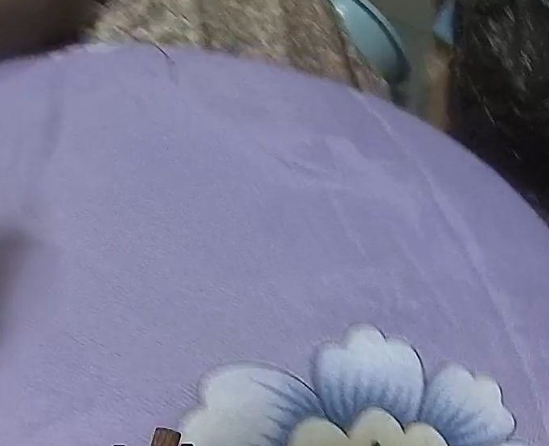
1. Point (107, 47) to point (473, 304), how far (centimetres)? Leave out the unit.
45.6
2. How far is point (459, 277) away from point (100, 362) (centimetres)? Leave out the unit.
17.1
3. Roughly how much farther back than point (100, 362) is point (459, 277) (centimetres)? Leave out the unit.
3.5
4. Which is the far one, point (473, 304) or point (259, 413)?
point (473, 304)
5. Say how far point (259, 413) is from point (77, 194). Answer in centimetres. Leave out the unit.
19.0
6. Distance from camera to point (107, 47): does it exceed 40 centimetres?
Yes
